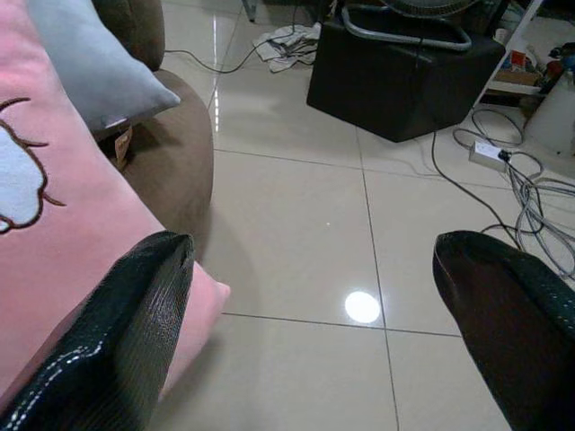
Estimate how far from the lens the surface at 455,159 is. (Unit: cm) I'd say 131 centimeters.
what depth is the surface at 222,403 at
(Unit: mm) Around 735 millimeters.
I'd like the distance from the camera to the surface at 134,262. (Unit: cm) It's roughly 8 centimeters from the lens.
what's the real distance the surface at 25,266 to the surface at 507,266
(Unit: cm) They're about 27 centimeters apart.
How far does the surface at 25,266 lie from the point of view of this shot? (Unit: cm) Estimated at 24 centimeters.
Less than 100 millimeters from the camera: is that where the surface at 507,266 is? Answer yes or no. Yes.
